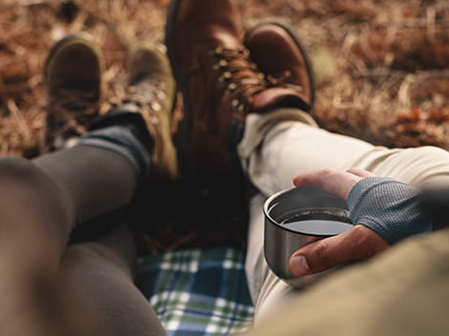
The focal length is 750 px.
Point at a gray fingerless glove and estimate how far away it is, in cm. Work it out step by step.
Location: (386, 208)
Edges: (350, 190), (431, 229)
Apparent size = √((431 - 350)² + (229 - 190)²) = 90 px
True size ≈ 7.7 cm
Distance = focal length × true size / apparent size = 750 × 7.7 / 90 = 64.2 cm
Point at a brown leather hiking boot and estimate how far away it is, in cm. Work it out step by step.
Location: (150, 106)
Edges: (141, 44), (161, 177)
Apparent size = √((161 - 141)² + (177 - 44)²) = 134 px
True size ≈ 23.9 cm
Distance = focal length × true size / apparent size = 750 × 23.9 / 134 = 133.8 cm
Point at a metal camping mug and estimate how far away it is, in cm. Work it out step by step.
Location: (300, 227)
Edges: (270, 269), (326, 191)
Apparent size = √((326 - 270)² + (269 - 191)²) = 96 px
True size ≈ 8.9 cm
Distance = focal length × true size / apparent size = 750 × 8.9 / 96 = 69.5 cm
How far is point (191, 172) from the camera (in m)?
1.262
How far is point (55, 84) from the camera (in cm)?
140.3
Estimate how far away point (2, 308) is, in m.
0.439
